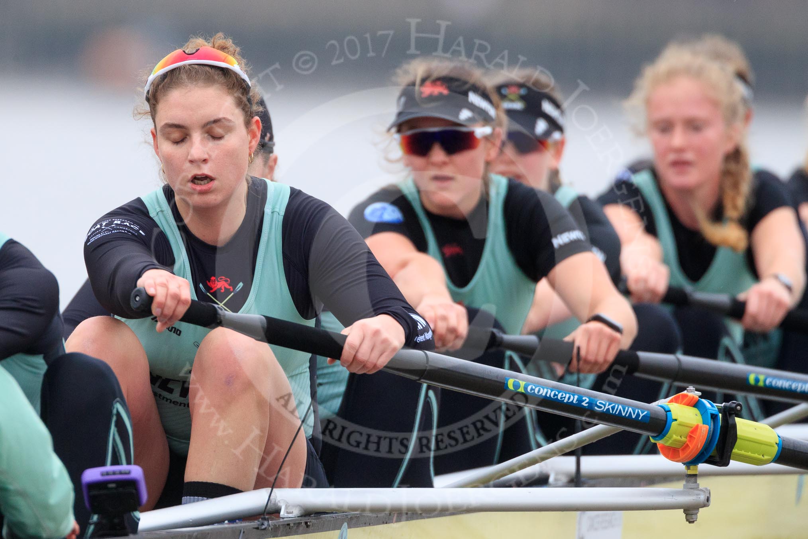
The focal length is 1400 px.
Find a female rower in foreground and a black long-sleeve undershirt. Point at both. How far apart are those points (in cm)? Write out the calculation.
Female rower in foreground: at (228, 273), depth ~ 196.6 cm
Black long-sleeve undershirt: at (304, 261), depth ~ 196.8 cm
Difference in the image plane ~ 10.8 cm
Depth difference = 196.8 - 196.6 = 0.2 cm
Distance = sqrt(difference in the image plane**2 + depth difference**2) = sqrt(10.8**2 + 0.2**2) = 10.8 cm
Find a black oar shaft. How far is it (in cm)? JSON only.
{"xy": [439, 369], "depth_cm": 190.5}
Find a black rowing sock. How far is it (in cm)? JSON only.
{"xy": [205, 490], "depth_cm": 183.5}
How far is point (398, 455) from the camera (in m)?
2.181
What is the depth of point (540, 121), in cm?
318.1
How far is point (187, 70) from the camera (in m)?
1.919
